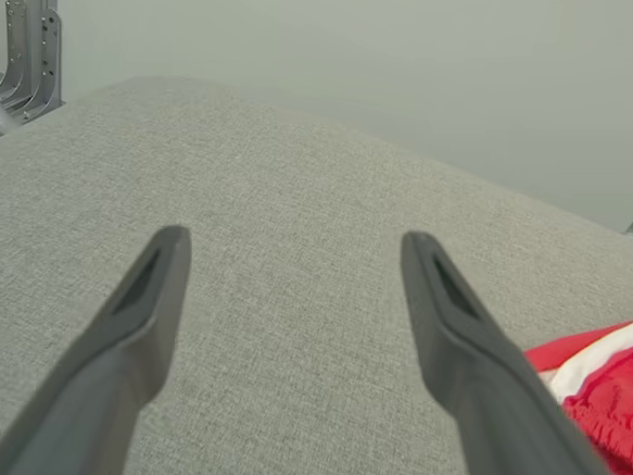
Can you see whether the spot at [295, 409] or the spot at [577, 35] is farther from the camera? Tell me briefly. That's the spot at [577, 35].
Can you see whether the spot at [23, 363] or the spot at [61, 266] is farther from the camera? Tell me briefly. That's the spot at [61, 266].
Can you see whether the spot at [213, 141] or the spot at [333, 14] is farther from the camera? Tell me briefly. That's the spot at [333, 14].
Please compute the straight-line distance between the spot at [23, 363] and the spot at [333, 14]. Tell me briefly. roughly 60.5cm
